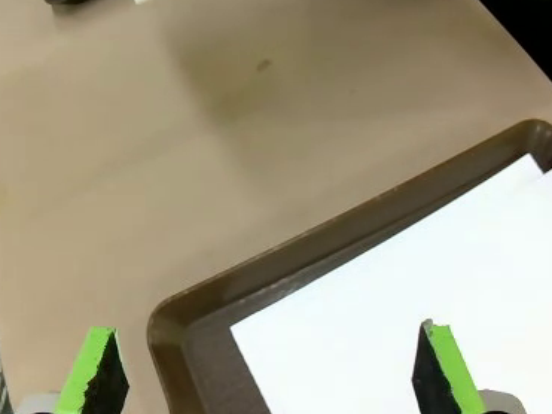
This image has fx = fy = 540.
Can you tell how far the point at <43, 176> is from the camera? around 53cm
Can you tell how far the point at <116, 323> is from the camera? around 45cm
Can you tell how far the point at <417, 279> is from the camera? around 42cm
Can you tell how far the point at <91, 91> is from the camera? around 57cm
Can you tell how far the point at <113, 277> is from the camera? around 47cm
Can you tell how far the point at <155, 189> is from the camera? around 50cm
